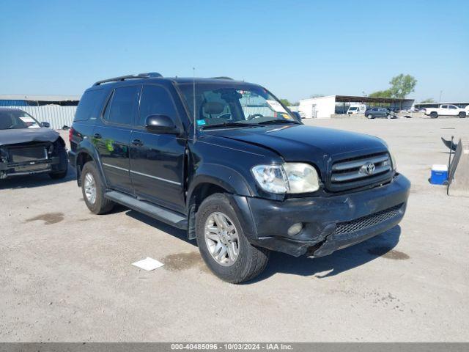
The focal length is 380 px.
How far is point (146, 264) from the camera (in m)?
4.289
